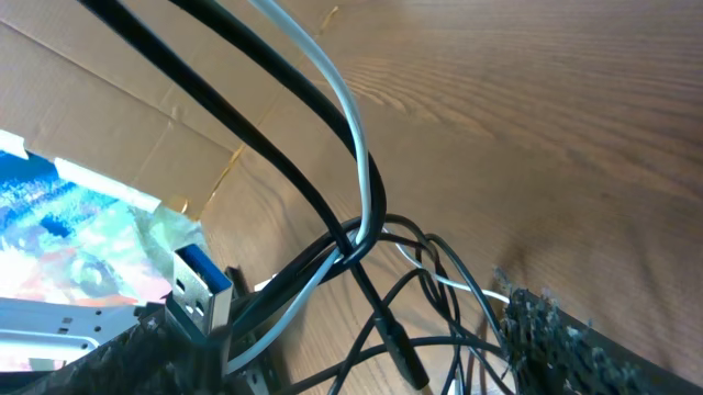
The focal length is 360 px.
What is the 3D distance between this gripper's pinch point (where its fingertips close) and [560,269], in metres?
0.250

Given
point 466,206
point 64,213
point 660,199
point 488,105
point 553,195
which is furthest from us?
point 64,213

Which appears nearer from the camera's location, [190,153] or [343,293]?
[343,293]

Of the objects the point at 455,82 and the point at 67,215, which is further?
the point at 67,215

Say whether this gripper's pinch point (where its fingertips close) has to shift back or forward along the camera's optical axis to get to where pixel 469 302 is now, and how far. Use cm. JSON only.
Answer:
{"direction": "forward", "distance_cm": 22.6}

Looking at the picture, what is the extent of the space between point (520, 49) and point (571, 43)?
58 mm

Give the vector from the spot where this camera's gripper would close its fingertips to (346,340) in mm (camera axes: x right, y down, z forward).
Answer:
(-2, 130, 309)

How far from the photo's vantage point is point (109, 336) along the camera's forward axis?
14.46 inches

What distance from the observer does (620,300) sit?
0.800 ft

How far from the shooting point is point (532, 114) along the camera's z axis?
0.360 m

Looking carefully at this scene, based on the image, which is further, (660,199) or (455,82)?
(455,82)

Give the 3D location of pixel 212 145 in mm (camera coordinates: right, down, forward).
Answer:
(-350, -130, 920)

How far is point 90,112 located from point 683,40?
3.198 ft

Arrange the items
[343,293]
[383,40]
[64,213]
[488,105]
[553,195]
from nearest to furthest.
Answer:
[553,195]
[488,105]
[343,293]
[383,40]
[64,213]

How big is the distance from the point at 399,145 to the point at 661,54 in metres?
0.278

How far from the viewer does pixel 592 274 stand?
262 mm

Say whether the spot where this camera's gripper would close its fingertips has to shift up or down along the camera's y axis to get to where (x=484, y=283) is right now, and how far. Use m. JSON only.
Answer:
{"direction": "down", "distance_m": 0.044}

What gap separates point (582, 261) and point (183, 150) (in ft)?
2.872

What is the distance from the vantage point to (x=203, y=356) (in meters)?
0.084

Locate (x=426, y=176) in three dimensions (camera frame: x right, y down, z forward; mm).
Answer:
(94, -23, 428)

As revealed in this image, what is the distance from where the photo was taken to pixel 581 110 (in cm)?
32.5

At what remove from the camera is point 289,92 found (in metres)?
0.889

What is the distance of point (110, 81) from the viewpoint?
772 mm

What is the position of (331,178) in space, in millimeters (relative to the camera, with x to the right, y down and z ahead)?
(-27, -28, 577)

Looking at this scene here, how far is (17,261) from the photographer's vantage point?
0.819 metres

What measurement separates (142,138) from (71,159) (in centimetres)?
15.1

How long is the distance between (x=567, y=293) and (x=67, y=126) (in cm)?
95.2
